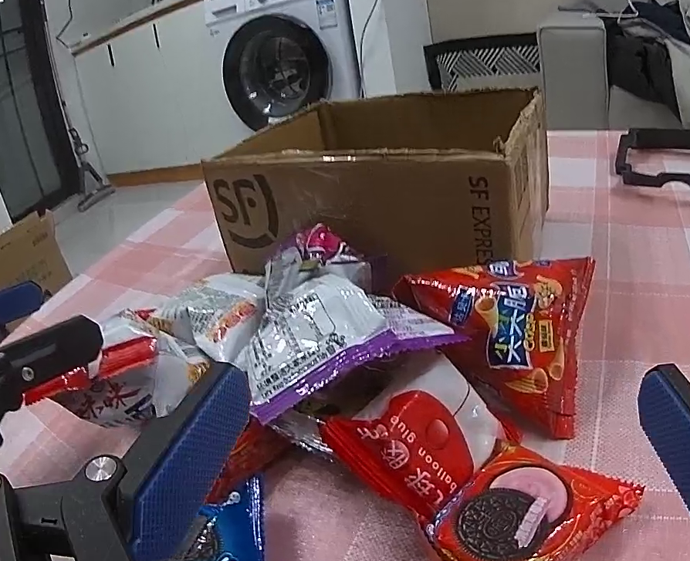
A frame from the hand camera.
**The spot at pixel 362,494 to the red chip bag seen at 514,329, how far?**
approx. 107 millimeters

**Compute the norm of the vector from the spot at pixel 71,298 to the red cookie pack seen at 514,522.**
approx. 499 millimeters

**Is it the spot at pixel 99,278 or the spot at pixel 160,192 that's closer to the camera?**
the spot at pixel 99,278

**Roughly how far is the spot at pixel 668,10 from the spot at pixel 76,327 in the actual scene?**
approx. 1855 millimeters

